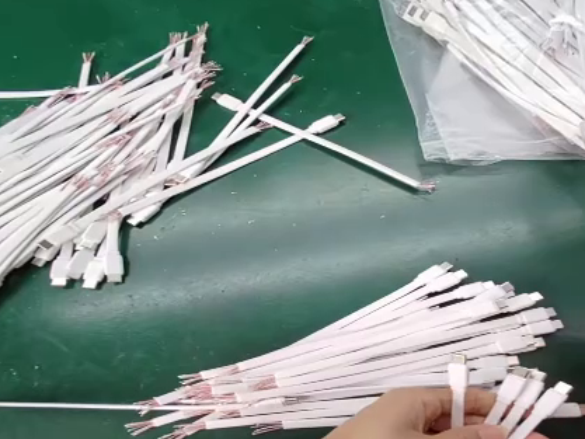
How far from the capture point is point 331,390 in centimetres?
24.1

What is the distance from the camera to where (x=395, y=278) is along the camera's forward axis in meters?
0.288

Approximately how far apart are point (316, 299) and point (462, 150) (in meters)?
0.175

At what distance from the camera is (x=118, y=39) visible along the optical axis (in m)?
0.449

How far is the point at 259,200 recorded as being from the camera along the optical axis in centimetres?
34.2

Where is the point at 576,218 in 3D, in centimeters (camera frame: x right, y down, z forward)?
(21.6, -0.6, 32.2)

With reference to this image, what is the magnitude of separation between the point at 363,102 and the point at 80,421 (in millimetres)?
355

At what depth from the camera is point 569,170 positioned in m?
0.338

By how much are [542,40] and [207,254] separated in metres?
0.300

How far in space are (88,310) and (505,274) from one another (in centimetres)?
27.7

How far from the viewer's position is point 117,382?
0.277m

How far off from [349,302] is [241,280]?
0.248 ft

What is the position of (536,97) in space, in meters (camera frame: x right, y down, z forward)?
(0.171, -0.112, 0.329)

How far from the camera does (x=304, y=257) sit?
309mm

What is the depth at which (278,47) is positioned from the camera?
427mm

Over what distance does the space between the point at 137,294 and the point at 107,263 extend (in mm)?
34

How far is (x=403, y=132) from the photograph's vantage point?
36.3cm

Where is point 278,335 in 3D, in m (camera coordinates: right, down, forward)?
(-0.011, 0.097, 0.279)
